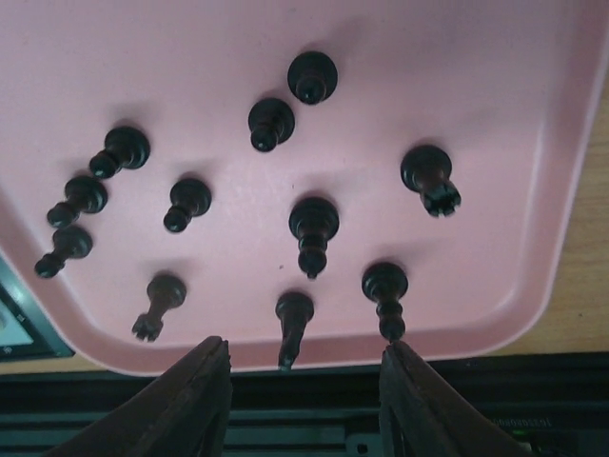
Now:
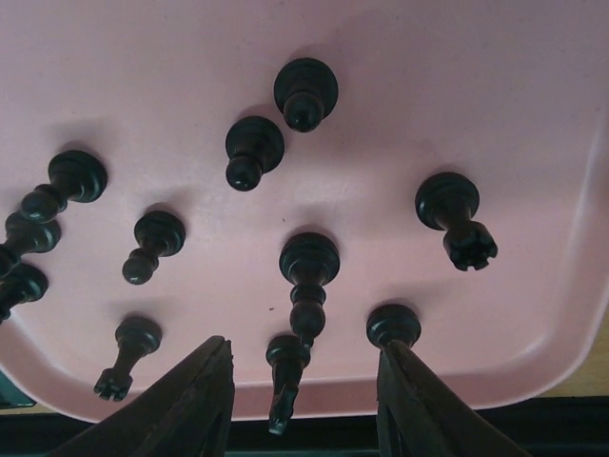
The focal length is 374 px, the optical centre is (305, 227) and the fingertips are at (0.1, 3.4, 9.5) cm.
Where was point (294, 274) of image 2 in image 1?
[301, 230]
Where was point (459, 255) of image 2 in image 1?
[430, 203]
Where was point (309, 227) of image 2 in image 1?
[314, 192]
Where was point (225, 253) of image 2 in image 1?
[243, 215]
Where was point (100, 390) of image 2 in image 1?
[137, 330]
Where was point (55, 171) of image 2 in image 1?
[112, 141]
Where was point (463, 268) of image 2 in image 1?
[435, 214]
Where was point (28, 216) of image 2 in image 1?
[93, 174]
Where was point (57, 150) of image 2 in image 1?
[112, 126]
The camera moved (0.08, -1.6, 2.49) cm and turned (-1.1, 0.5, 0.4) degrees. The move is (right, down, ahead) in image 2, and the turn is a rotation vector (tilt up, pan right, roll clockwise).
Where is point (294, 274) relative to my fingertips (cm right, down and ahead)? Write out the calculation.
In image 1: (301, 230)
Lens distortion: small
Without the rotation = (301, 230) rotated by (1.1, -0.5, -0.4) degrees = (298, 223)
Disparity in y = 223 - 274 = -51 px
Pixels from centre = 223 - 227 = -4 px
Depth = (focal length * move down - pixels from centre * move ahead) / disparity = (374 * (-1.6) - (-4) * 2.49) / (-51) = (-598.4 - (-9.96)) / (-51) = -588.44 / (-51) = 11.5 cm
Right of the camera = (x - centre x) * depth / focal length = (294 - 305) * 11.5 / 374 = -0.3 cm
Down from the camera = (y - centre y) * depth / focal length = (274 - 227) * 11.5 / 374 = 1.4 cm
From the fingertips = (right, down, depth) - fingertips = (-0.3, 1.4, 11.5) - (0.1, 3.4, 9.5) = (-0.4, -2.0, 2.0) cm
Between the fingers? no
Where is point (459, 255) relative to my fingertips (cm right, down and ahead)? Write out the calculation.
In image 1: (430, 203)
Lens distortion: small
Without the rotation = (430, 203) rotated by (1.1, -0.5, -0.4) degrees = (426, 195)
Disparity in y = 195 - 255 = -60 px
Pixels from centre = 195 - 227 = -32 px
Depth = (focal length * move down - pixels from centre * move ahead) / disparity = (374 * (-1.6) - (-32) * 2.49) / (-60) = (-598.4 - (-79.68)) / (-60) = -518.72 / (-60) = 8.6 cm
Right of the camera = (x - centre x) * depth / focal length = (459 - 305) * 8.6 / 374 = 3.5 cm
Down from the camera = (y - centre y) * depth / focal length = (255 - 227) * 8.6 / 374 = 0.6 cm
From the fingertips = (right, down, depth) - fingertips = (3.5, 0.6, 8.6) - (0.1, 3.4, 9.5) = (3.4, -2.8, -0.9) cm
Between the fingers? no
